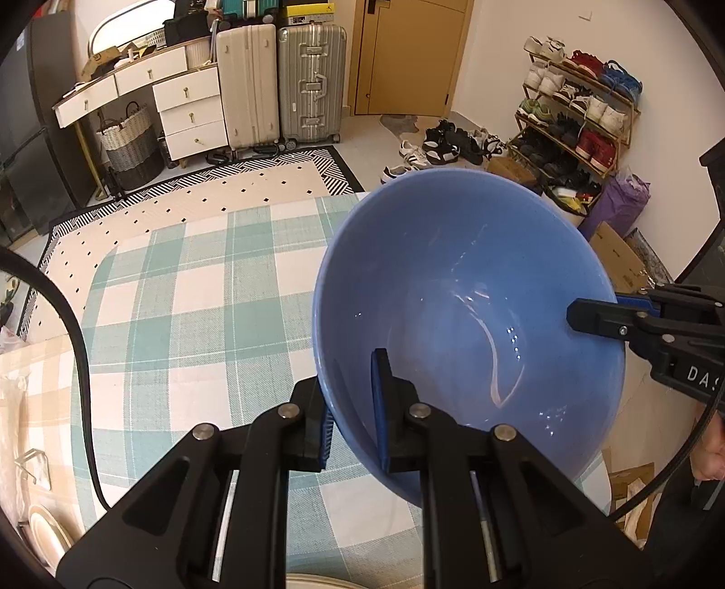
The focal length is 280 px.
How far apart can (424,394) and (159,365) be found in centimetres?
39.0

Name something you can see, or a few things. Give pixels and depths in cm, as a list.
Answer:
- green checked cloth [181, 308]: 39.1 cm

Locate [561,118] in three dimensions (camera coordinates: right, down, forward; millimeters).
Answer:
(1359, -1080, 1208)

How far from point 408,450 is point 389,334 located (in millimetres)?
98

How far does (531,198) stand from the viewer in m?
0.13

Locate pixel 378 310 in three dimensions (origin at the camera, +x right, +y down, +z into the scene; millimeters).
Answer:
(13, 16, 156)

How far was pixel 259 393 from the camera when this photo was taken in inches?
12.88

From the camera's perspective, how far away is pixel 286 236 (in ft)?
1.61

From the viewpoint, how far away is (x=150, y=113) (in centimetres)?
124.6

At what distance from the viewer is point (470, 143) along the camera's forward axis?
70.49 inches

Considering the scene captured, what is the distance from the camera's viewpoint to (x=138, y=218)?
1264 millimetres

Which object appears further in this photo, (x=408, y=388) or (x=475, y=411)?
(x=475, y=411)

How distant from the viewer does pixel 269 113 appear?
4.823 feet

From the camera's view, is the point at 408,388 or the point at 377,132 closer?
the point at 408,388

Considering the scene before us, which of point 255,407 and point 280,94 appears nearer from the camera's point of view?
point 255,407

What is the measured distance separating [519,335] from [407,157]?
1808 millimetres

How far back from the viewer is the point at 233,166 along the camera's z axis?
5.186 feet

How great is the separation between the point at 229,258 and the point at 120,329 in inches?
9.89
